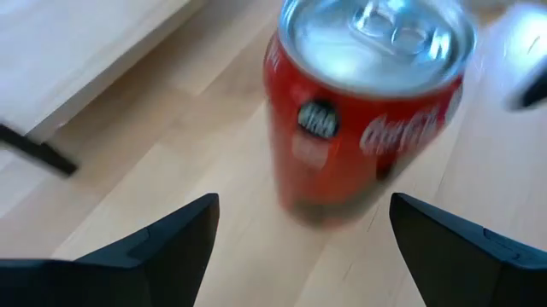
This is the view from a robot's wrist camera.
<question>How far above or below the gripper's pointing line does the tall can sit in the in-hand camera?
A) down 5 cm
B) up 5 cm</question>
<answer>B</answer>
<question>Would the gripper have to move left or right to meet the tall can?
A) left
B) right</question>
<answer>B</answer>
